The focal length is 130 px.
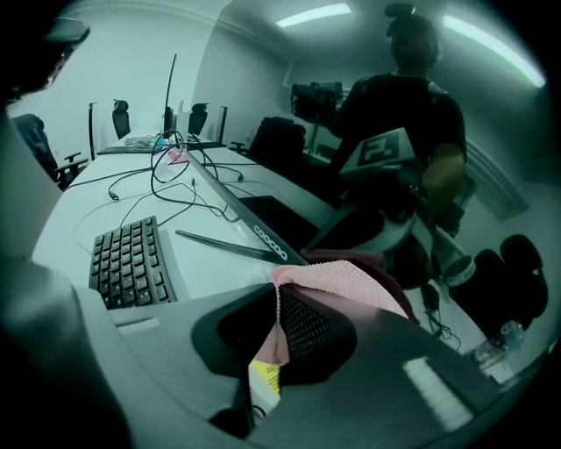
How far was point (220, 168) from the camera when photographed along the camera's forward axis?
543 mm

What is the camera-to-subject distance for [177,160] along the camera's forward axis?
0.480 meters

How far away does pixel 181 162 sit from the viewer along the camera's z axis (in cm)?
47.7

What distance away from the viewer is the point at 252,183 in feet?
1.572

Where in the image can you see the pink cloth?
(346, 282)

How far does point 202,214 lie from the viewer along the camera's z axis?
30.9 cm

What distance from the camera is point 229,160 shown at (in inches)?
26.22

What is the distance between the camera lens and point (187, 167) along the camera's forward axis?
1.506 ft
